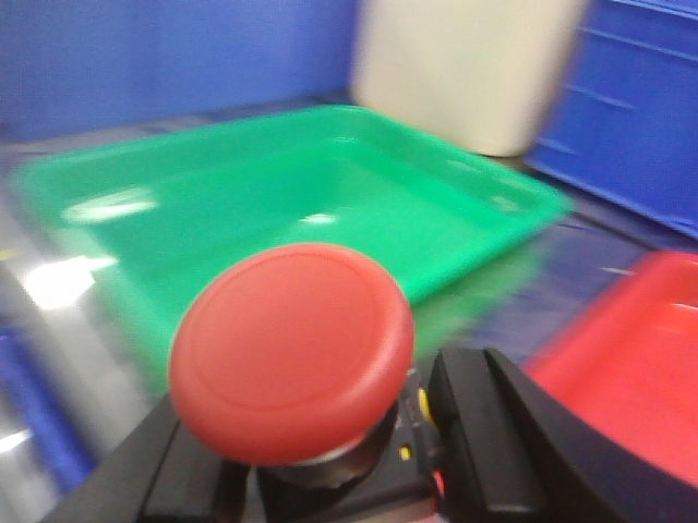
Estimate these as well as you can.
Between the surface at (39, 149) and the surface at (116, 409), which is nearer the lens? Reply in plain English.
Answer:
Between the surface at (116, 409) and the surface at (39, 149), the lens is nearest to the surface at (116, 409).
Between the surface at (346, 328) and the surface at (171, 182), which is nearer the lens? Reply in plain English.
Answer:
Between the surface at (171, 182) and the surface at (346, 328), the lens is nearest to the surface at (346, 328).
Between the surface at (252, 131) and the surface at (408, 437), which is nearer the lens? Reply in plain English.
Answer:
Between the surface at (408, 437) and the surface at (252, 131), the lens is nearest to the surface at (408, 437).
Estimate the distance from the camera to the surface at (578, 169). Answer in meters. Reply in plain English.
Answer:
The camera depth at the surface at (578, 169) is 0.503 metres.
